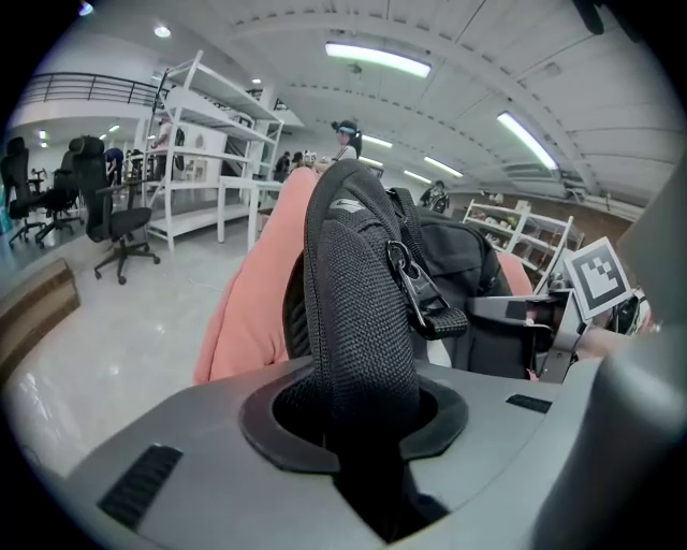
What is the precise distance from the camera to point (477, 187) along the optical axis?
13.030 ft

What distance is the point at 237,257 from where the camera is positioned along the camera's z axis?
1.492 m

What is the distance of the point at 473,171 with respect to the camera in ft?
11.308

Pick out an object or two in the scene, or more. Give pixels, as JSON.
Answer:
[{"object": "black mesh shoulder strap", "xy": [360, 301]}]

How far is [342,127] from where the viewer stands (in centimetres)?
114.1

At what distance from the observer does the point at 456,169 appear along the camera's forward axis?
3915 mm

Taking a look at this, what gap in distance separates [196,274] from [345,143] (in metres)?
1.727

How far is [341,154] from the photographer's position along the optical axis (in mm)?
1238

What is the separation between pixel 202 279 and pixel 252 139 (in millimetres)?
2489

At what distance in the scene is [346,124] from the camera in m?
1.126

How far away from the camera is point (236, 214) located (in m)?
2.079

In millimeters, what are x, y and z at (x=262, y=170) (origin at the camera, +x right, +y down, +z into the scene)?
(-1625, -2032, 2619)

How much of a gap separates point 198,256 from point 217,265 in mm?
297

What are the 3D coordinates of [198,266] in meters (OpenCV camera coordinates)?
(-1.327, -0.073, 1.154)
